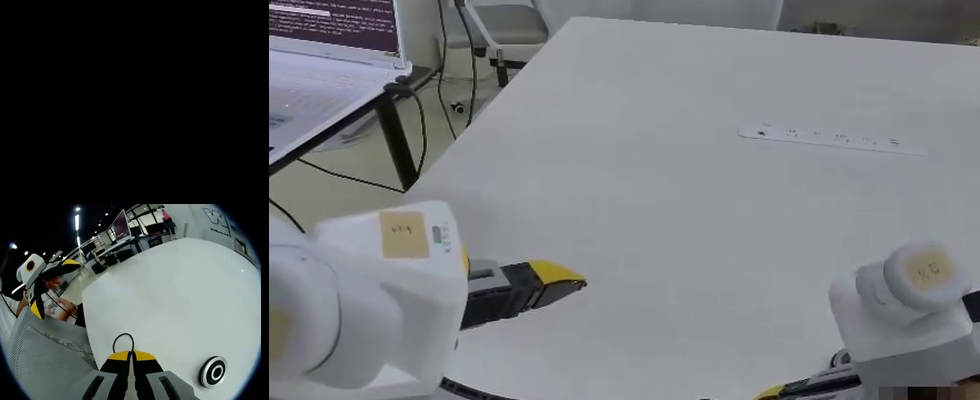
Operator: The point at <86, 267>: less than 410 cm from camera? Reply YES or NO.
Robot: YES
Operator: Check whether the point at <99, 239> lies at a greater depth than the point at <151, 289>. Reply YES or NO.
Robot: YES
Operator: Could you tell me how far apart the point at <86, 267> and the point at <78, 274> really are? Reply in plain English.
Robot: It comes to 185.6 cm.
